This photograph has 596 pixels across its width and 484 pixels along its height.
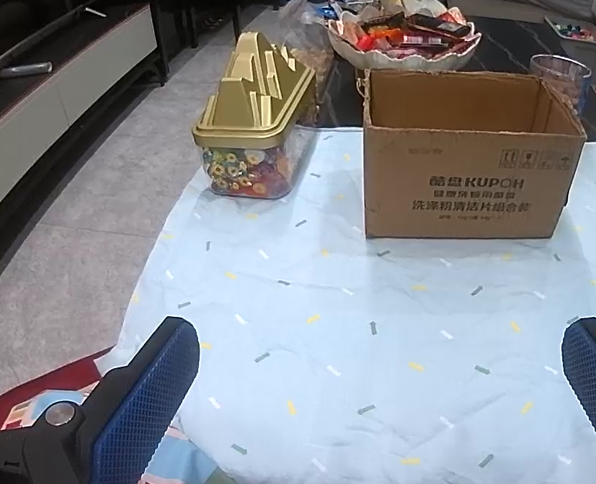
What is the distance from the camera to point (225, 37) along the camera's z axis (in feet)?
7.453

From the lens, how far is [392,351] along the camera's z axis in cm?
40.8

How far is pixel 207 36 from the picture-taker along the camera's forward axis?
232.1cm

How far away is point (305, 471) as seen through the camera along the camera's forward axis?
1.101ft

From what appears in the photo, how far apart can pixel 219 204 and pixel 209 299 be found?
0.154 metres

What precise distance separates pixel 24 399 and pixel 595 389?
19.78 inches

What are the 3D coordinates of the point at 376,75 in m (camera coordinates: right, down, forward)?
(0.093, -0.204, 0.511)

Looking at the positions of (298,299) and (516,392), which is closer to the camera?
(516,392)

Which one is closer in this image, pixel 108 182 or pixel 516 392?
pixel 516 392

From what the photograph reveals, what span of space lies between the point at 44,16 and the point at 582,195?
1883 mm

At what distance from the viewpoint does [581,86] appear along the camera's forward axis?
50.5cm

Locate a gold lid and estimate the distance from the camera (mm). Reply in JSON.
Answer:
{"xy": [254, 124], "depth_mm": 521}

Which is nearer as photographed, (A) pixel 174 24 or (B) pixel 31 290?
(B) pixel 31 290

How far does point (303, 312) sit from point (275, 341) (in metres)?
0.044

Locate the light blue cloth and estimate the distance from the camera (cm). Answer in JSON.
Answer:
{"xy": [422, 318], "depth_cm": 42.9}

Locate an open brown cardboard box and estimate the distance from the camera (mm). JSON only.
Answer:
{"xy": [469, 156], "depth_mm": 410}

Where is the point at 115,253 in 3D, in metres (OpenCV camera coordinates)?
(-0.507, 0.040, 1.155)

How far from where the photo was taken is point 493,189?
43.4cm

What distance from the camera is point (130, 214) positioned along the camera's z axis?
1.263 metres

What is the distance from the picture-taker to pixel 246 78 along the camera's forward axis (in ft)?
1.727
